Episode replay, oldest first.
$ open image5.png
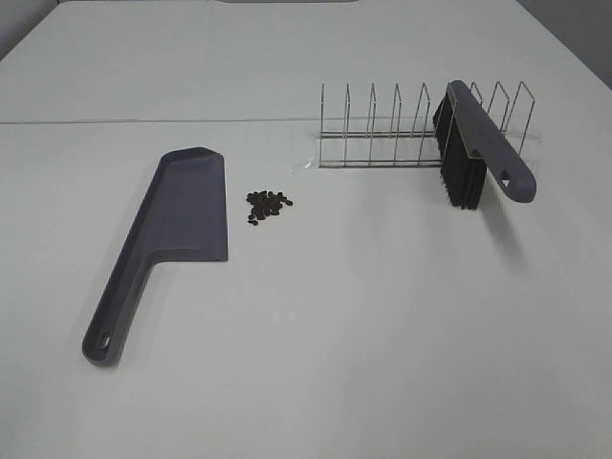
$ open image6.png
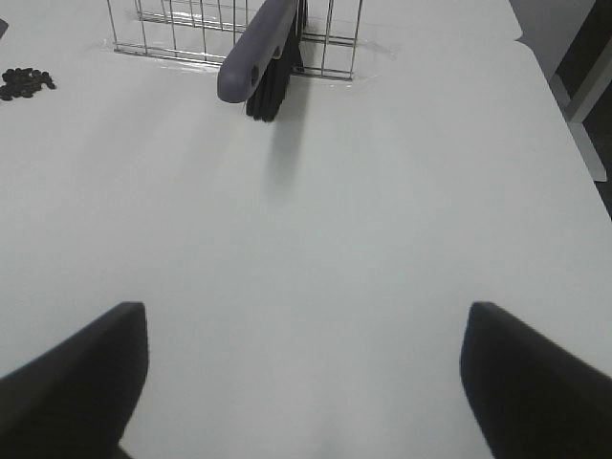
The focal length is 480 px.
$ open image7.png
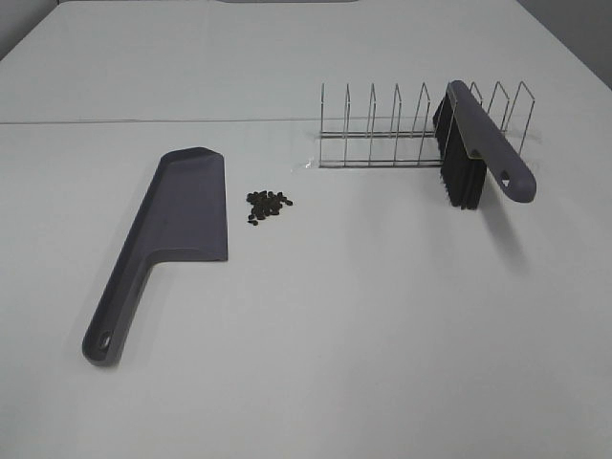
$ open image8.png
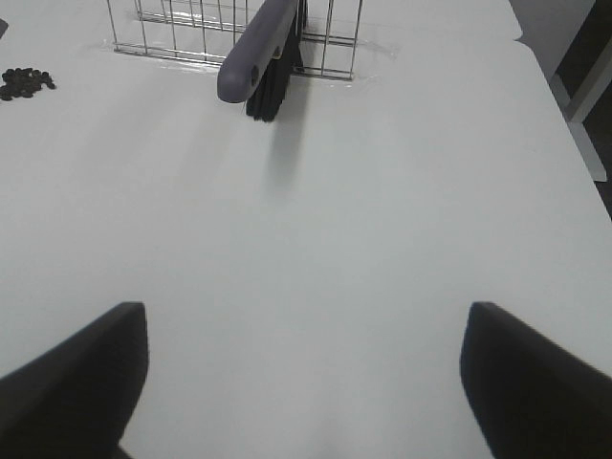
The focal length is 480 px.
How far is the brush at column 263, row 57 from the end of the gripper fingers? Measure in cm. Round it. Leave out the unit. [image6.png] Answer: 32
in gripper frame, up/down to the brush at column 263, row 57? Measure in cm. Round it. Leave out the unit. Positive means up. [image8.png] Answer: +5
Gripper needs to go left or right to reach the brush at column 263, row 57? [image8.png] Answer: left
